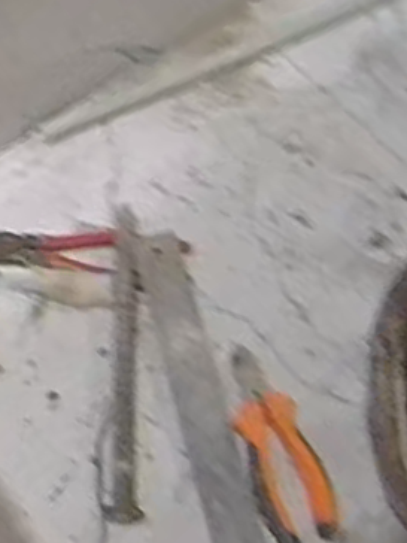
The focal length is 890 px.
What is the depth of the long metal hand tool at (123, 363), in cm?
69.9
